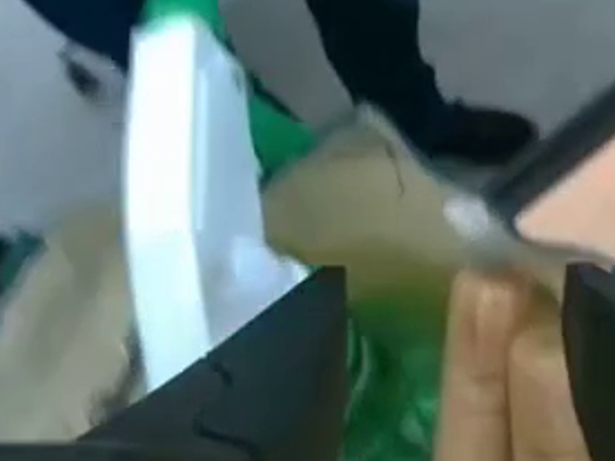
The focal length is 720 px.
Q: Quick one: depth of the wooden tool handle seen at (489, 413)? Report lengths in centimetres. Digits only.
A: 14
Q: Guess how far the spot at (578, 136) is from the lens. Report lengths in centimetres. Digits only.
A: 30
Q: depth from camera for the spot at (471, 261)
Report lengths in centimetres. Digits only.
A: 14
